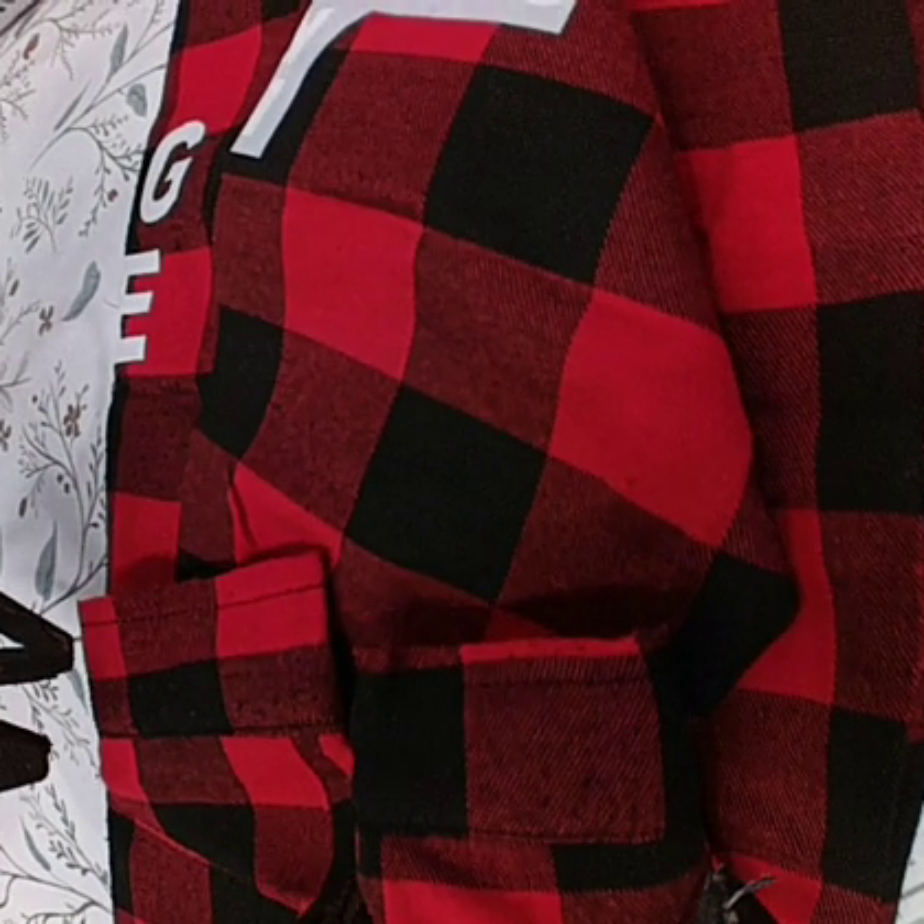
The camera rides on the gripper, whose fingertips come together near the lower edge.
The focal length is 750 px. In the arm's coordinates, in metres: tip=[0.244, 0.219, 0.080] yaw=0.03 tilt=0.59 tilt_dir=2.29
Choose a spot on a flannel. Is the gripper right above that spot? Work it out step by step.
Flannel: pixel (465, 555)
Where the gripper would land: (614, 810)
Offset right in the image: about -0.037 m
Offset up in the image: about 0.046 m
Image right, in the arm's axes = (cos(yaw), sin(yaw)) = (cos(0.03), sin(0.03)) = (1.000, 0.030)
Image up, in the arm's axes = (-sin(yaw), cos(yaw)) = (-0.030, 1.000)
Move = offset right * image right + offset up * image up = -0.037 * (1.000, 0.030) + 0.046 * (-0.030, 1.000) = (-0.038, 0.045) m
Target = tip + move = (0.244, 0.219) + (-0.038, 0.045) = (0.206, 0.264) m
Distance to move = sqrt((-0.038)^2 + 0.045^2) = 0.059 m
Lined up (within 0.02 m)? 0.059 >= 0.02, so no
